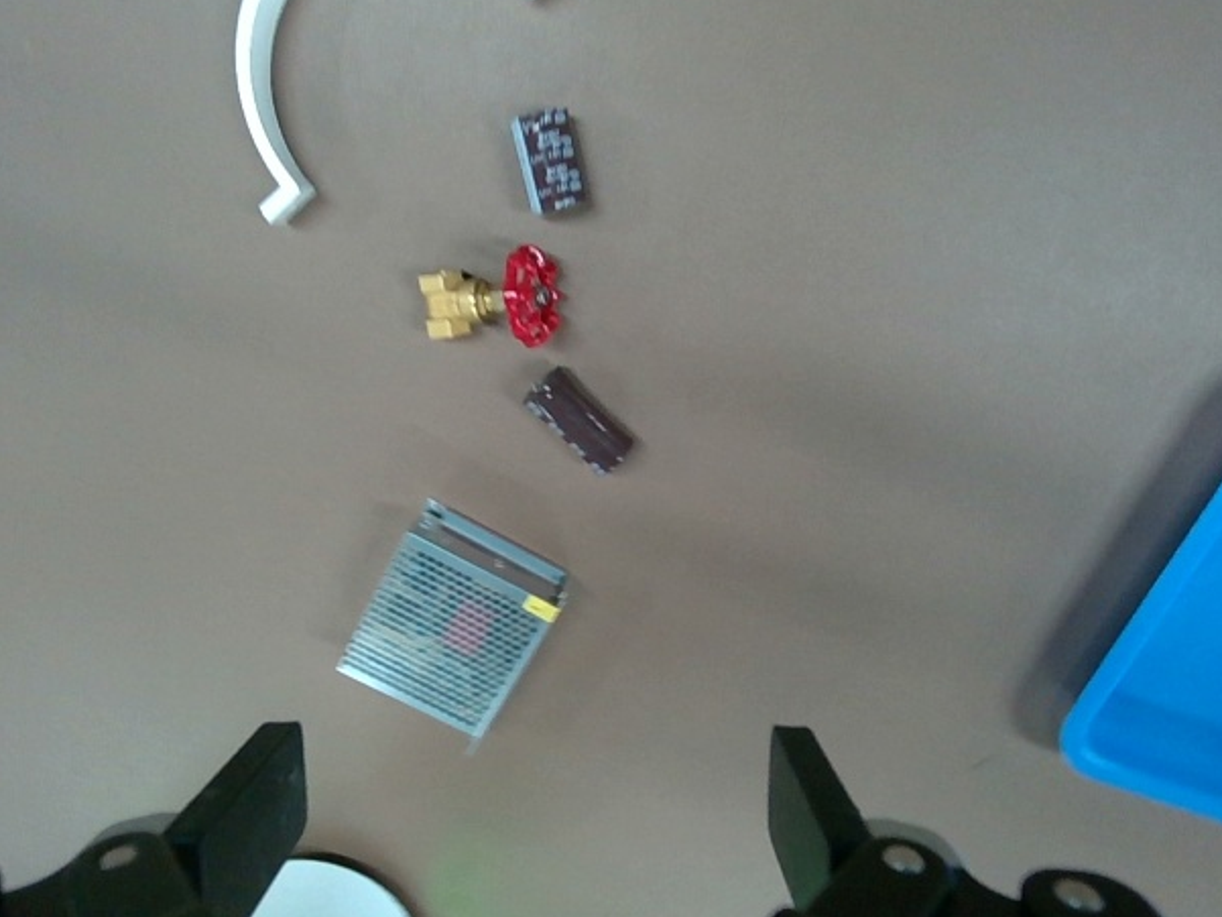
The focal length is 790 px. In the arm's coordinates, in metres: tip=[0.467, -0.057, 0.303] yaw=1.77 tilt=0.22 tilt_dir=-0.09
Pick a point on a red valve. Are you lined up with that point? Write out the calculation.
Red valve: at (531, 297)
Spot straight below the gripper: (600, 423)
Gap right in the picture ≈ -0.032 m
Gap up in the picture ≈ 0.073 m
Picture right, in the arm's axes = (cos(yaw), sin(yaw)) = (cos(1.77), sin(1.77)) = (-0.198, 0.980)
Picture up, in the arm's axes = (-sin(yaw), cos(yaw)) = (-0.980, -0.198)
Move = gap right * picture right + gap up * picture up = -0.032 * (-0.198, 0.980) + 0.073 * (-0.980, -0.198) = (-0.065, -0.046) m
Target = tip + move = (0.467, -0.057) + (-0.065, -0.046) = (0.402, -0.103) m
Distance to move = sqrt((-0.065)^2 + (-0.046)^2) = 0.080 m
Lined up (within 0.02 m)? 0.080 >= 0.02, so no
